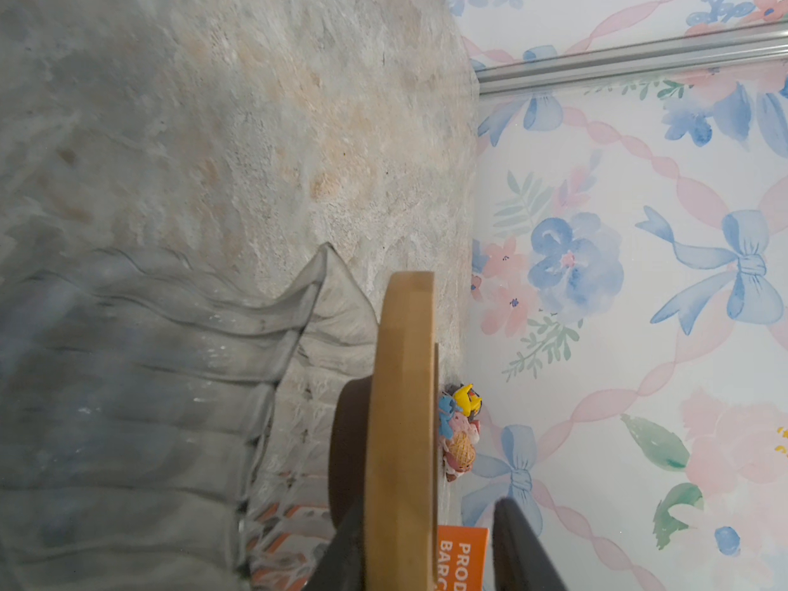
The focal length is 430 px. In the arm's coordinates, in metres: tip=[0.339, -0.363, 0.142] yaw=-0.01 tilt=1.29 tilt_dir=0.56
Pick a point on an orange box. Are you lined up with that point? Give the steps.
Orange box: at (459, 542)
Where the gripper would land if it went straight down: (51, 460)
Offset right in the picture ≈ 0.121 m
Offset up in the picture ≈ -0.064 m
Picture right, in the arm's axes = (cos(yaw), sin(yaw)) = (cos(-0.01), sin(-0.01)) = (1.000, -0.010)
Picture up, in the arm's axes = (-sin(yaw), cos(yaw)) = (0.010, 1.000)
Move = offset right × picture right + offset up × picture up = 0.121 × (1.000, -0.010) + (-0.064) × (0.010, 1.000) = (0.120, -0.065) m
New position = tip + move = (0.339, -0.363) + (0.120, -0.065) = (0.459, -0.428) m
Distance to move = √(0.120² + (-0.065)²) = 0.136 m
Lined up (within 0.02 m)? 0.136 ≥ 0.02, so no
